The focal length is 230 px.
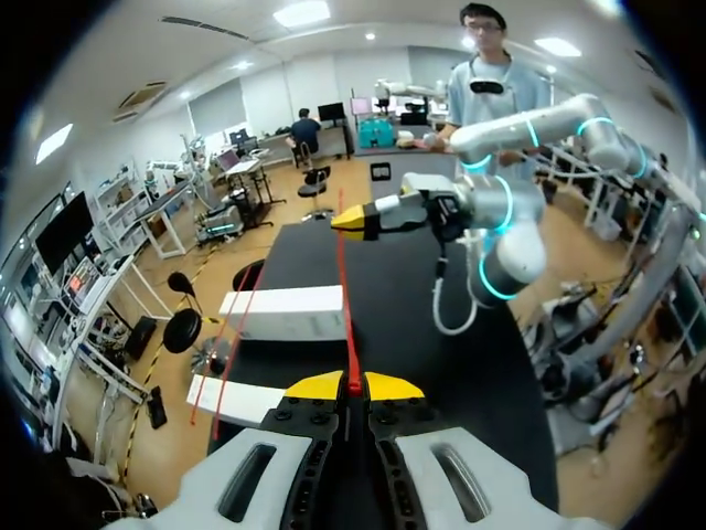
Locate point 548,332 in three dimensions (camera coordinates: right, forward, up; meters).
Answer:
(0.945, 0.848, -0.295)

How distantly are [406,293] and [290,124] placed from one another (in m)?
5.041

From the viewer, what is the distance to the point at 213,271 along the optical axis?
2.086 metres

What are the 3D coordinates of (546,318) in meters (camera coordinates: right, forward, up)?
(0.955, 0.888, -0.229)

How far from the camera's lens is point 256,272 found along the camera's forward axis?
89.4cm

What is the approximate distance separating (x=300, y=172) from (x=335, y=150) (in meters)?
0.906

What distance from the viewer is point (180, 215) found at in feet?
11.871

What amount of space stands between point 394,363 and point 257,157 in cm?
263.8

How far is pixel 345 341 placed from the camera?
0.490m

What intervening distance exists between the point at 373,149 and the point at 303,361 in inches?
67.26

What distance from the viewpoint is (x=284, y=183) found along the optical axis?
3.624 metres

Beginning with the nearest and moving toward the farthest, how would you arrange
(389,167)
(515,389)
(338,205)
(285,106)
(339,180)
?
1. (515,389)
2. (389,167)
3. (338,205)
4. (339,180)
5. (285,106)

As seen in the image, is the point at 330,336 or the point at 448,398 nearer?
the point at 448,398

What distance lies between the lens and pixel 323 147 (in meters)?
4.160

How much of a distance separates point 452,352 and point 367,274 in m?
0.307

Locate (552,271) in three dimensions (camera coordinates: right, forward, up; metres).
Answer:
(1.824, 1.646, 0.022)

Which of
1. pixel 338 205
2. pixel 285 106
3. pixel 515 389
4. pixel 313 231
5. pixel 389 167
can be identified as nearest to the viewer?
pixel 515 389

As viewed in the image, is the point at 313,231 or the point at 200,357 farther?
the point at 200,357

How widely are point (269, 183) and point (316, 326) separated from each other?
4.025 metres

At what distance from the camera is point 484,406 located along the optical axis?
13.27 inches

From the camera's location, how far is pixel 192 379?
1208 millimetres

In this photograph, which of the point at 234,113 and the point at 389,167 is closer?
the point at 389,167

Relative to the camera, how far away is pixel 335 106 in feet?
11.710
